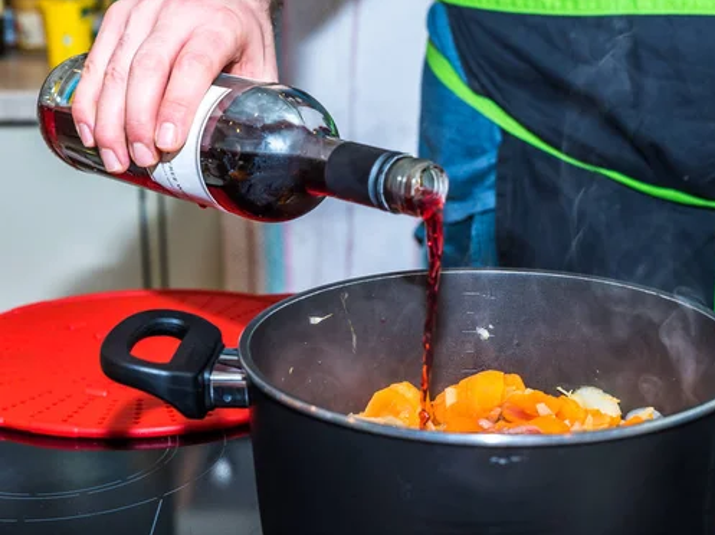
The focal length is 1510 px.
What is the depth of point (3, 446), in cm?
85.6
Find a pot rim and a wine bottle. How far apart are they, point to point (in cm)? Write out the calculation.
Pot rim: at (484, 436), depth ≈ 64.3 cm
Wine bottle: at (253, 154), depth ≈ 88.2 cm
Gap in the image plane ≈ 18.9 cm
Depth gap = 88.2 − 64.3 = 23.9 cm
Distance = √(gap in the image plane² + depth gap²) = √(18.9² + 23.9²) = 30.5 cm
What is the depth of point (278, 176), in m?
0.89
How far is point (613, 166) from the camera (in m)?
1.08
